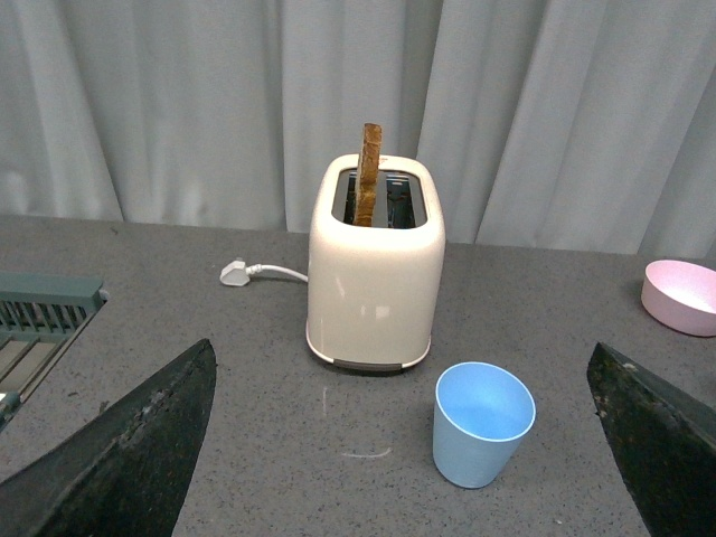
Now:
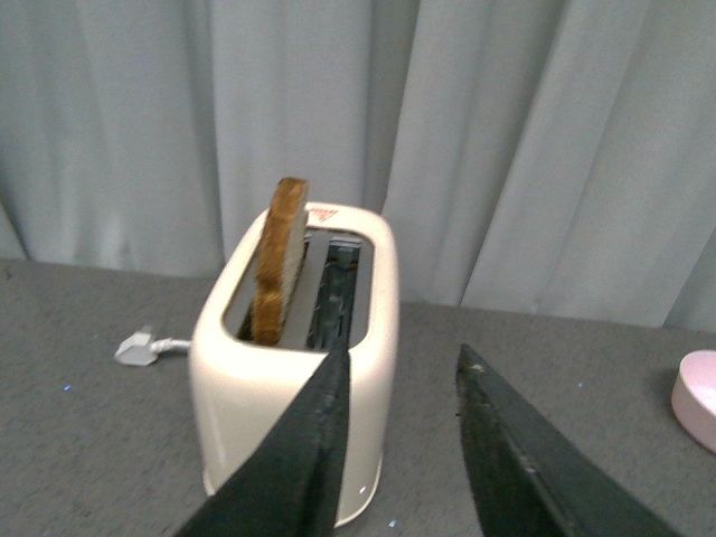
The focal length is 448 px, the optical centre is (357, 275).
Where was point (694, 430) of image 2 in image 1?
[656, 314]
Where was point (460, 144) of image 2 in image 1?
[473, 111]
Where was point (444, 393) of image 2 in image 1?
[469, 297]
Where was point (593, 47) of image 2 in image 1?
[570, 32]
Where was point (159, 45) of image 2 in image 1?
[243, 42]
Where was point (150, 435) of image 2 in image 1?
[258, 326]
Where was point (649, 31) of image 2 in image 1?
[610, 19]
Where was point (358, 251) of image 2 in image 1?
[407, 183]
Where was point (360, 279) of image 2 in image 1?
[414, 196]
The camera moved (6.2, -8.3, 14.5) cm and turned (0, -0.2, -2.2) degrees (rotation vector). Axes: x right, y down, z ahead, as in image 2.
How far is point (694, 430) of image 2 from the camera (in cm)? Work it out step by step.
Same point in image 1: (656, 314)
Lens distortion: small
Without the rotation = (656, 314) rotated by (0, 0.2, 2.2) degrees = (657, 326)
Shift in y = 326 − 430 = -104 px
Pixels from centre = 326 − 275 = 51 px
Depth = (focal length × move down − pixels from centre × move ahead) ÷ shift = (448 × (-8.3) − 51 × 14.5) ÷ (-104) = (-3718.4 − 739.5) ÷ (-104) = -4457.9 ÷ (-104) = 42.9 cm
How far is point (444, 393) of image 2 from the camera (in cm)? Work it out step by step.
Same point in image 1: (469, 297)
Lens distortion: small
Without the rotation = (469, 297) rotated by (0, 0.2, 2.2) degrees = (470, 301)
Shift in y = 301 − 393 = -92 px
Pixels from centre = 301 − 275 = 26 px
Depth = (focal length × move down − pixels from centre × move ahead) ÷ shift = (448 × (-8.3) − 26 × 14.5) ÷ (-92) = (-3718.4 − 377) ÷ (-92) = -4095.4 ÷ (-92) = 44.5 cm
